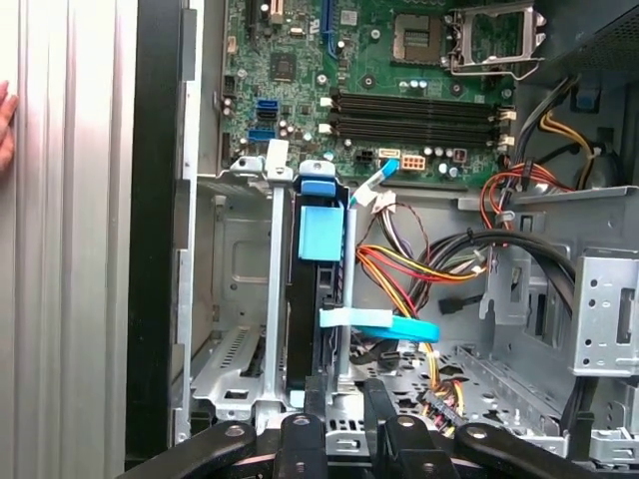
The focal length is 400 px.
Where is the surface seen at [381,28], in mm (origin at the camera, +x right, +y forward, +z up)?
(52, 329, 182)

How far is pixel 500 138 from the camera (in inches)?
12.74

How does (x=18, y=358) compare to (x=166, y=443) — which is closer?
(x=166, y=443)

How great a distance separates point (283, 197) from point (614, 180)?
319 mm

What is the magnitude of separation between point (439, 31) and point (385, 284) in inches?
8.64

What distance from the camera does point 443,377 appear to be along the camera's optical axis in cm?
30.0

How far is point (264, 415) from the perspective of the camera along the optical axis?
0.662 ft

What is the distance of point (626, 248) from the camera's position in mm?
210

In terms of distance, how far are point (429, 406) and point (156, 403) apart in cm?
12.9

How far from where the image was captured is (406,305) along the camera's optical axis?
11.34 inches

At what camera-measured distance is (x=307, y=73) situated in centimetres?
32.7

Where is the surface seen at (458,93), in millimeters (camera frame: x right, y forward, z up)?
(118, 333, 129)

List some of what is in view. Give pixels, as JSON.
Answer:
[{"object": "blue flat cable", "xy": [384, 321]}]

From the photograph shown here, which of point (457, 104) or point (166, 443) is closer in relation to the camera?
point (166, 443)

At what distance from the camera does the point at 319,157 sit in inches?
12.99

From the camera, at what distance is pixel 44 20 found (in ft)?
1.09

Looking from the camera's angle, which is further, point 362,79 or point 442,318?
point 442,318

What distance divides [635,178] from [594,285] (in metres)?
0.21
